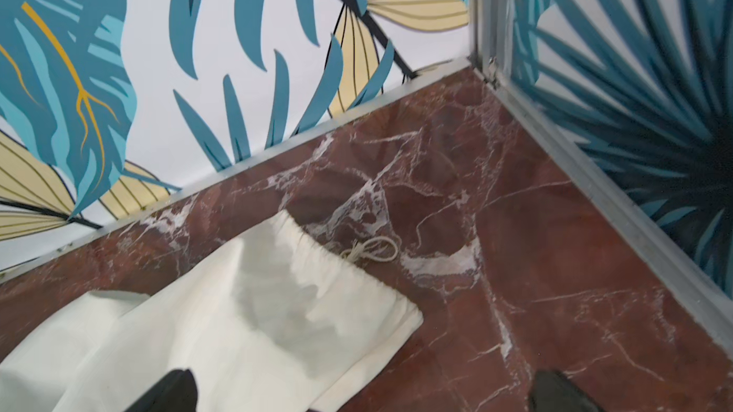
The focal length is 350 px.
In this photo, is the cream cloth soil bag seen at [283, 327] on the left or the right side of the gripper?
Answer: left
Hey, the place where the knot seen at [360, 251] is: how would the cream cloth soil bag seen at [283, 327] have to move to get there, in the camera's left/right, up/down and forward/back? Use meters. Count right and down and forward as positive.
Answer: [0.048, -0.029, 0.090]
